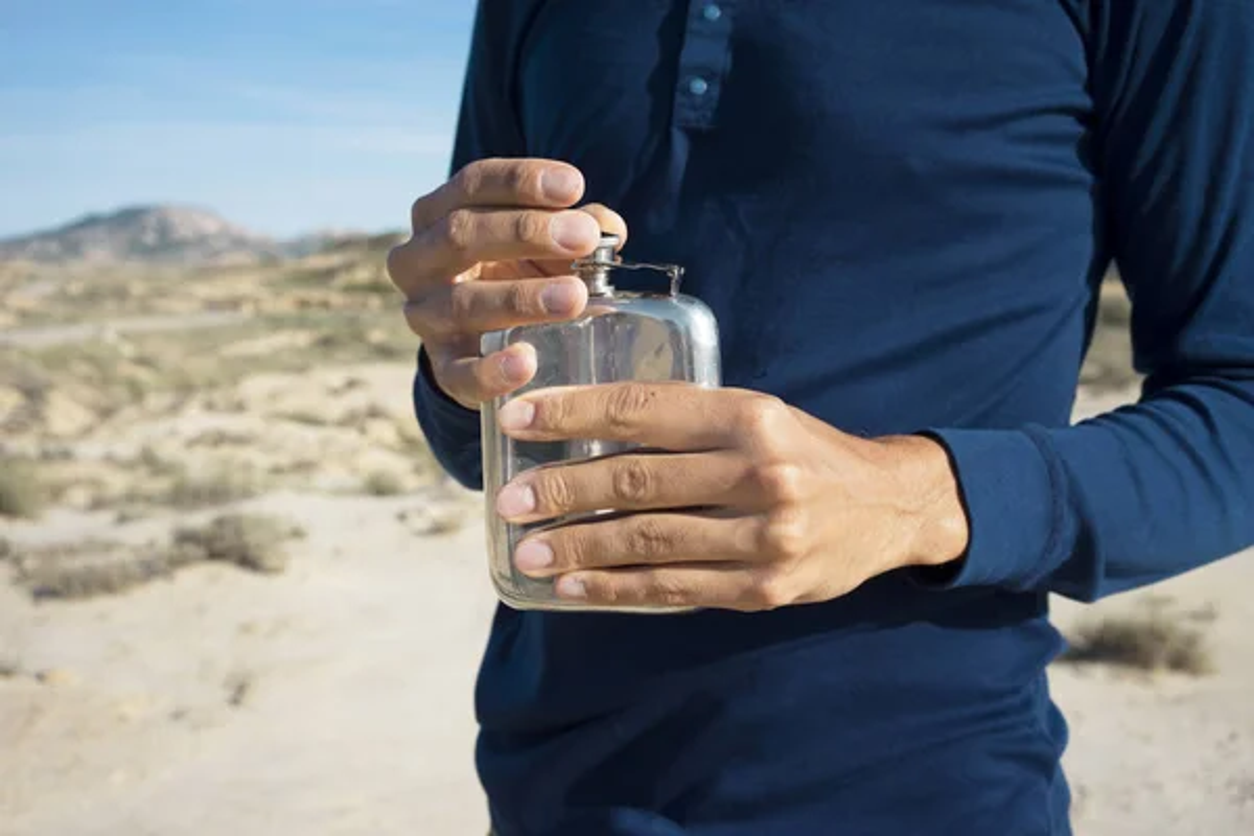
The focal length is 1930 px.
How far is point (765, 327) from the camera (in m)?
0.901
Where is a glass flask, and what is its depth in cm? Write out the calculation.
Location: (590, 360)
Edges: (494, 586), (653, 264)
Span in pixels = √((653 - 494)² + (586 - 264)²) = 359 px
True span ≈ 14.7 cm
Distance from the camera = focal length · true span / span in pixels = 1930 · 14.7 / 359 = 79.0 cm
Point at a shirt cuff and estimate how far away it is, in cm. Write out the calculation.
Location: (1000, 511)
Edges: (997, 586), (1002, 431)
Span in pixels = √((1002 - 997)² + (586 - 431)²) = 155 px
True span ≈ 6.5 cm
Distance from the camera = focal length · true span / span in pixels = 1930 · 6.5 / 155 = 80.9 cm
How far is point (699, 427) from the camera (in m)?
0.735
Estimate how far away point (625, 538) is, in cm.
74.2
